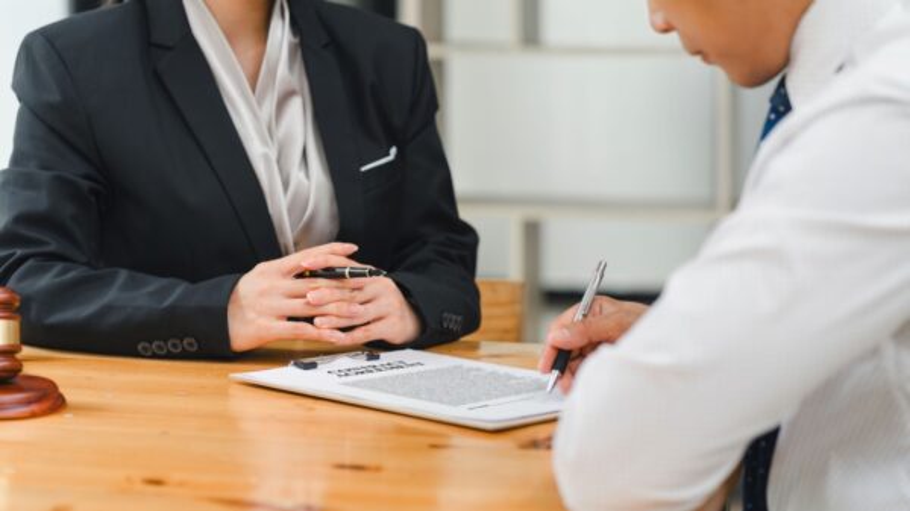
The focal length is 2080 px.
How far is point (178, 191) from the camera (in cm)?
223.0
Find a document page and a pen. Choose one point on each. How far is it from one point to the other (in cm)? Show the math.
Document page: at (423, 387), depth ≈ 183.9 cm
Pen: at (578, 317), depth ≈ 182.6 cm
Gap in the image plane ≈ 14.9 cm
Depth gap = 183.9 - 182.6 = 1.3 cm
Distance = √(gap in the image plane² + depth gap²) = √(14.9² + 1.3²) = 15.0 cm
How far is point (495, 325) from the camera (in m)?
2.414
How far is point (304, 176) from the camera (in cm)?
233.1
